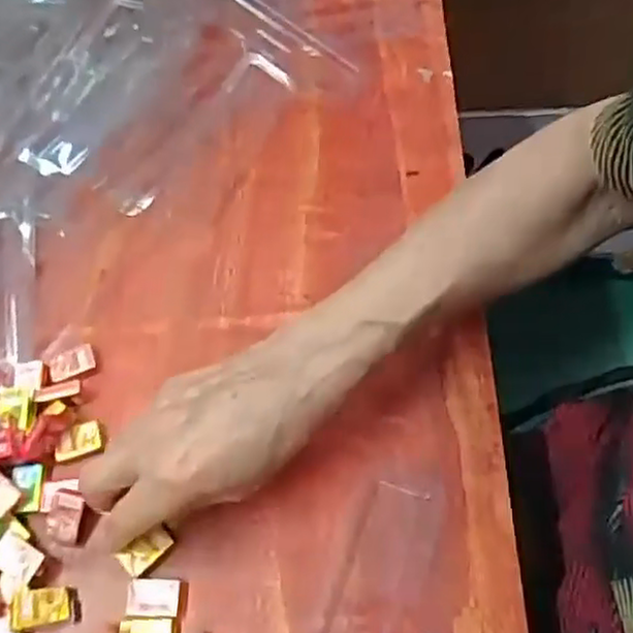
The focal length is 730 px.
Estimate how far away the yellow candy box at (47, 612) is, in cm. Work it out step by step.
Edges: (10, 615), (76, 603)
Actual span ≈ 3.3 cm
Apparent span = √((76 - 10)² + (615 - 603)²) = 67 px
Depth = focal length · actual span / apparent span = 730 · 3.3 / 67 = 36.0 cm
